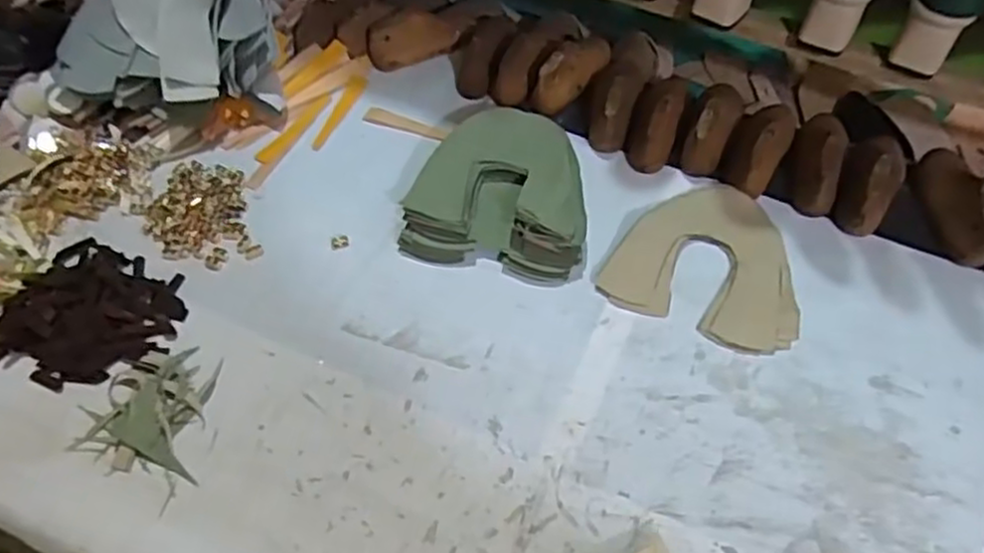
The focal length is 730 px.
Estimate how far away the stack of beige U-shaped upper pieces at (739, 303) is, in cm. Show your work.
Opposite edges: (595, 280), (791, 279)
Physical size ≈ 18.6 cm
Apparent size = √((791 − 595)² + (280 − 279)²) = 196 px
Depth = focal length × physical size ÷ apparent size = 730 × 18.6 ÷ 196 = 69.3 cm
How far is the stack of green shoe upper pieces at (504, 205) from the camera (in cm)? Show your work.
Opposite edges: (401, 201), (583, 201)
Physical size ≈ 17.9 cm
Apparent size = 583 − 401 = 182 px
Depth = focal length × physical size ÷ apparent size = 730 × 17.9 ÷ 182 = 71.8 cm
